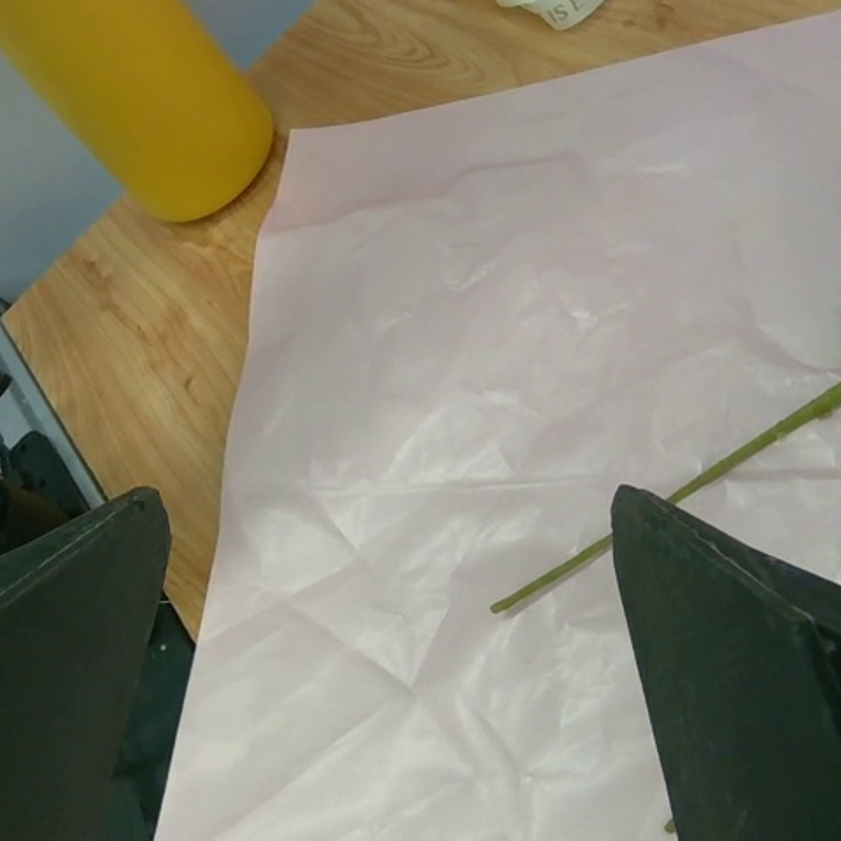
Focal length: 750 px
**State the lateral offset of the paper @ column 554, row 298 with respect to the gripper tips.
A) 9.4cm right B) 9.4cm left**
A

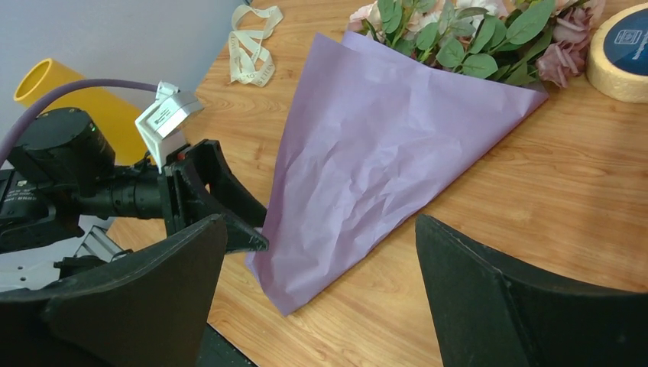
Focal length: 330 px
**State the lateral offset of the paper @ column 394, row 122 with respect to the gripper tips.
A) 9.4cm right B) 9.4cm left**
A

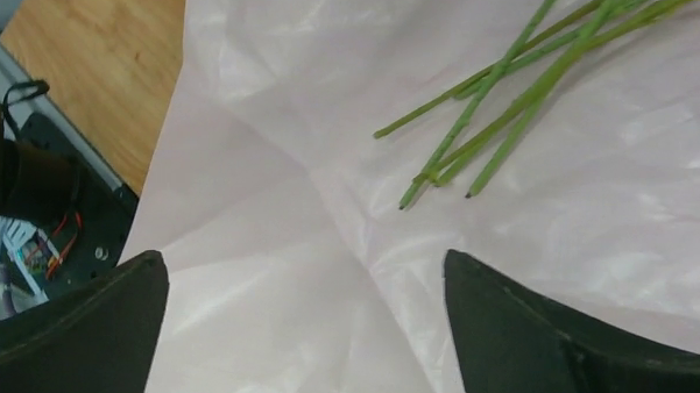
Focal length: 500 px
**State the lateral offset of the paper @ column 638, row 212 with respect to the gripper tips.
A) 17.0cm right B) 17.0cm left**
A

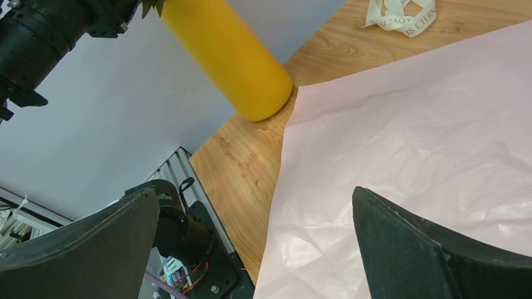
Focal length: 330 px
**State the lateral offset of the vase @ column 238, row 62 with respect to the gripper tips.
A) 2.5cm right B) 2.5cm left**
B

